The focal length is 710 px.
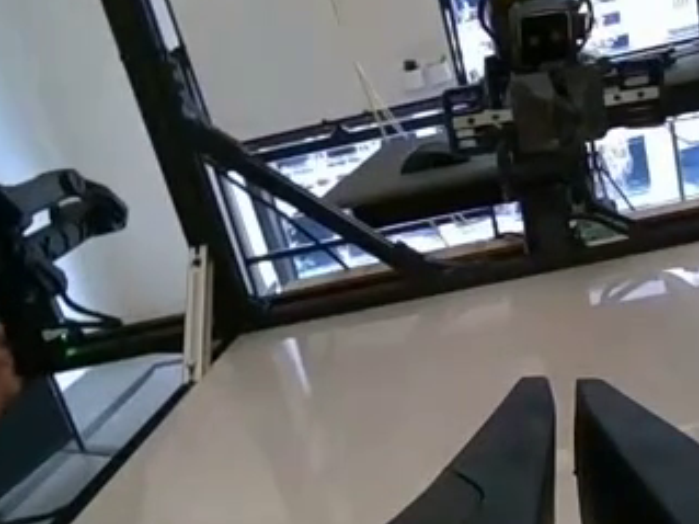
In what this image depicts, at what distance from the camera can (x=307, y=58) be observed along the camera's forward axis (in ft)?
11.178

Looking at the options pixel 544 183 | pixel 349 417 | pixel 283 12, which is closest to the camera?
pixel 349 417

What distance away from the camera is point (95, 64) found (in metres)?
3.230

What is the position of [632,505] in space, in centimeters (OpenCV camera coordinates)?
(2.9, 2.5, 6.9)

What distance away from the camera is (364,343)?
2.086 feet

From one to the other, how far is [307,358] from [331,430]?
0.141m

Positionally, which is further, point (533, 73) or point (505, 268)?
point (505, 268)

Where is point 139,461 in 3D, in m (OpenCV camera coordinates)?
(-0.145, 0.142, 0.541)

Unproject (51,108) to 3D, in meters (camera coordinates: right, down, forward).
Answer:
(-1.157, -0.609, 3.163)

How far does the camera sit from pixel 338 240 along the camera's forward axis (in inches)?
34.38

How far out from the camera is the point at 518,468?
72mm

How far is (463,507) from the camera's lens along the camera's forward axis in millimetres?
65

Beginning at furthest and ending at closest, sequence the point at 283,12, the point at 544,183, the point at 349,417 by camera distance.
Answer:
the point at 283,12 > the point at 544,183 > the point at 349,417

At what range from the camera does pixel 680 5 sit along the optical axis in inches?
113.81

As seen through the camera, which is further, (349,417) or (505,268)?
(505,268)

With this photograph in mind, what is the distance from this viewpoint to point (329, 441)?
0.488m

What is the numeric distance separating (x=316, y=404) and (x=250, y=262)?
320 millimetres

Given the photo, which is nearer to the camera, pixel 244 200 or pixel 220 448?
pixel 220 448

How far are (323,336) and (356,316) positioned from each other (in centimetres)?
5.6

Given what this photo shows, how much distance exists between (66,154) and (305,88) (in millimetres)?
1034

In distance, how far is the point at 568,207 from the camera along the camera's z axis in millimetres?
710

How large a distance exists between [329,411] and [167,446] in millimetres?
121

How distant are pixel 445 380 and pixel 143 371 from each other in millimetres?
385
